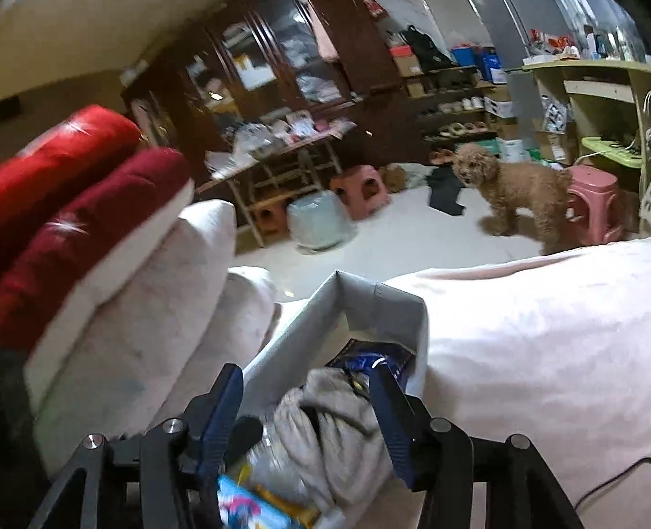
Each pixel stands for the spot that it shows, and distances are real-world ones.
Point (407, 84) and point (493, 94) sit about 60.8 centimetres from each other.
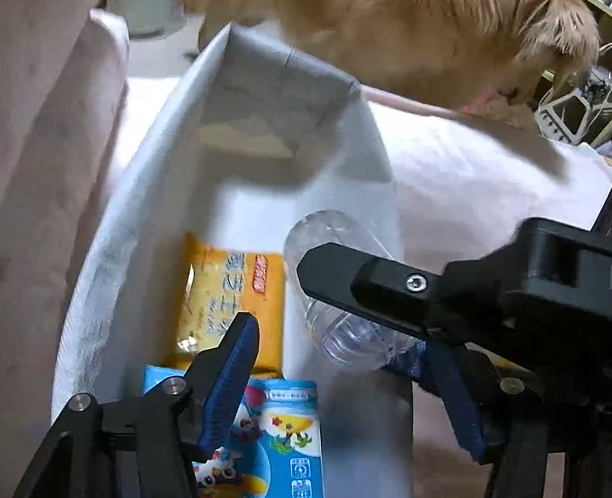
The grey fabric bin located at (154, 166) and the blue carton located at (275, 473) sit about 13.2 centimetres from each other.
